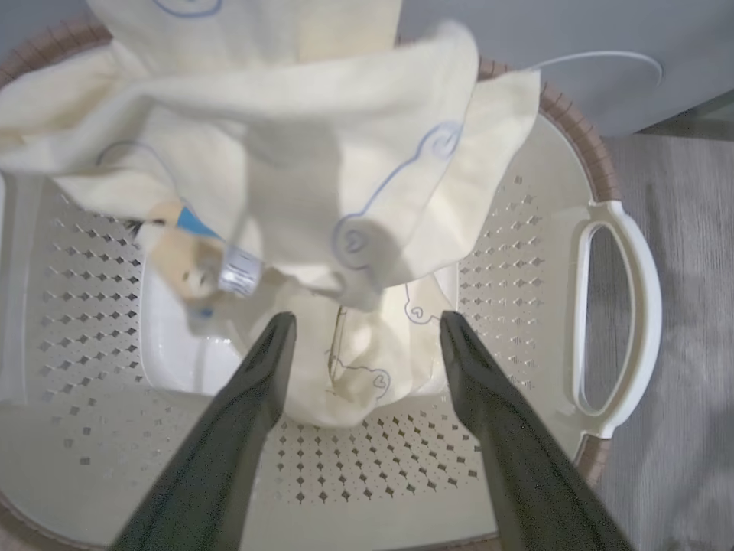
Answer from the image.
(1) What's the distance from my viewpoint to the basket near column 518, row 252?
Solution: 20.3 centimeters
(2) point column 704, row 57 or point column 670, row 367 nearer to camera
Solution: Point column 704, row 57
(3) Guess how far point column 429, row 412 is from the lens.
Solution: 26.2 centimeters
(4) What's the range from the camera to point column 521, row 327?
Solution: 20.2 centimeters
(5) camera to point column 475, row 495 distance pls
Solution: 19.1 centimeters
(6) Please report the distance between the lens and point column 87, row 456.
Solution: 20.4 centimeters
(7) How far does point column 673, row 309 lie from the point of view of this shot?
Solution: 36.9 centimeters
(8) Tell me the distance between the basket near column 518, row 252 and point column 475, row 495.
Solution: 12.9 centimeters
